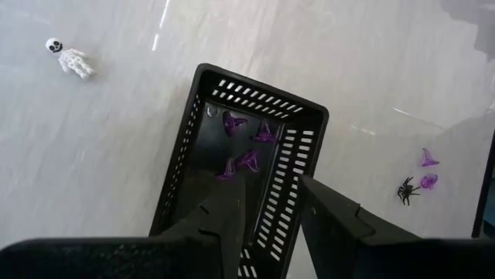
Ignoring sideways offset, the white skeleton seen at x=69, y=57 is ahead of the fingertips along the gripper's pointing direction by 0.102 m.
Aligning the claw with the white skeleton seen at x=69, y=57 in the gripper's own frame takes 0.148 m left and 0.051 m up.
